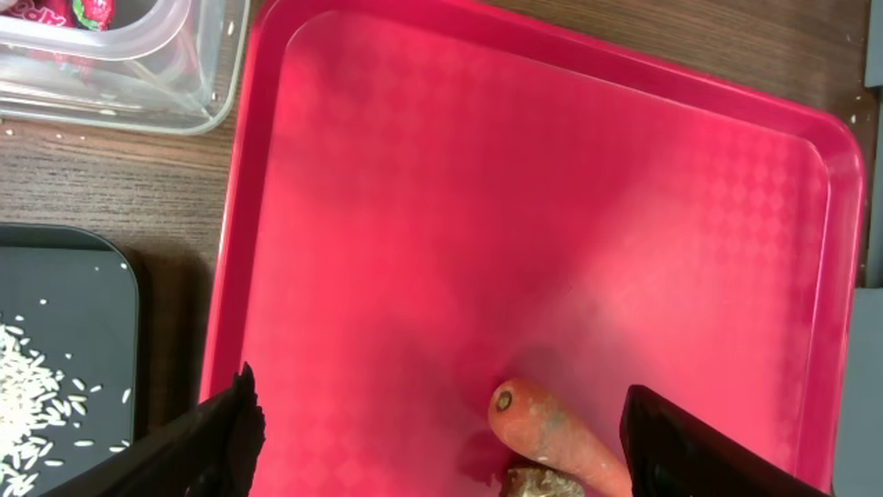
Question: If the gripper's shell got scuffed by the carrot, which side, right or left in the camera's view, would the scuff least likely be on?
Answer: left

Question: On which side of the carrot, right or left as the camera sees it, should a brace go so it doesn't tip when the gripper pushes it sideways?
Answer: right

